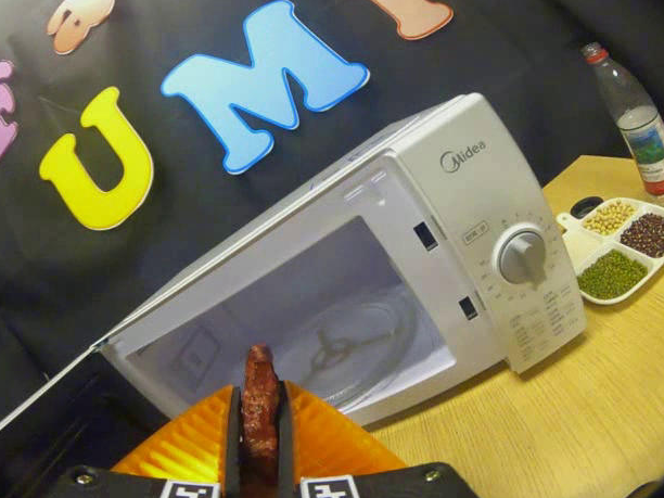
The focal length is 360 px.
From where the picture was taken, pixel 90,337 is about 71 cm away.
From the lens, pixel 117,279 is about 69 cm away.
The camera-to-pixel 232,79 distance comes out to 60 cm.
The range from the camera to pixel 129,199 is 66 cm.
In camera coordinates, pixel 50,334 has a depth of 70 cm.
